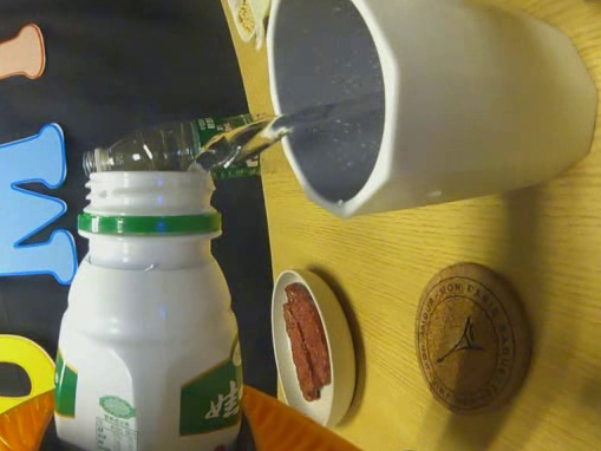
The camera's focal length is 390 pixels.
Operator: Estimate, in the real 3D scene, the distance from the small dish at <314, 347> to the spot at <149, 448>. Use millimeters.
Robot: 316
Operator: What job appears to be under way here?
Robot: pouring liquid into a cup
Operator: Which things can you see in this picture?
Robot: bottles, a cup, dishes, a round coaster, colorful letters, a table
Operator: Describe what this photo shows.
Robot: A sideways view of a tabletop where clear liquid pours from a white bottle with a green label into a white cup, near a dish of reddish-brown strips and a round brown coaster.
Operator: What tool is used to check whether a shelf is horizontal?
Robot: a spirit level
Operator: For my depth test, please say which of the white bottle at <147, 359> and the small dish at <314, 347> is the farther object.
Robot: small dish
